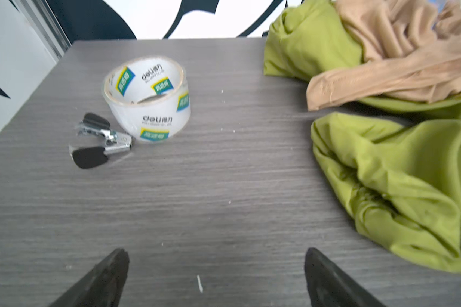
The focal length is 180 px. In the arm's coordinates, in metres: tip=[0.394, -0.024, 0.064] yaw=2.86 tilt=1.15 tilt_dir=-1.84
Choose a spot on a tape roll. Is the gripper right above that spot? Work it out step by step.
Tape roll: at (144, 87)
Where the gripper would land: (213, 277)
Gap right in the picture ~ -0.087 m
Gap up in the picture ~ 0.196 m
Picture right, in the arm's axes = (cos(yaw), sin(yaw)) = (cos(2.86), sin(2.86)) = (-0.961, 0.278)
Picture up, in the arm's axes = (-sin(yaw), cos(yaw)) = (-0.278, -0.961)
Move = gap right * picture right + gap up * picture up = -0.087 * (-0.961, 0.278) + 0.196 * (-0.278, -0.961) = (0.029, -0.213) m
Goal = tip + move = (0.394, -0.024) + (0.029, -0.213) = (0.423, -0.237) m
Length of the move = sqrt(0.029**2 + (-0.213)**2) = 0.215 m
Lined up (within 0.02 m)? 0.215 >= 0.02, so no
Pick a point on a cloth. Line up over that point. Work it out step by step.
Cloth: at (395, 169)
Where the gripper would land: (213, 277)
Gap right in the picture ~ 0.132 m
Gap up in the picture ~ 0.055 m
Picture right, in the arm's axes = (cos(yaw), sin(yaw)) = (cos(2.86), sin(2.86)) = (-0.961, 0.278)
Picture up, in the arm's axes = (-sin(yaw), cos(yaw)) = (-0.278, -0.961)
Move = gap right * picture right + gap up * picture up = 0.132 * (-0.961, 0.278) + 0.055 * (-0.278, -0.961) = (-0.142, -0.016) m
Goal = tip + move = (0.394, -0.024) + (-0.142, -0.016) = (0.252, -0.040) m
Length of the move = sqrt((-0.142)**2 + (-0.016)**2) = 0.143 m
Lined up before moving (within 0.02 m)? 0.143 >= 0.02, so no
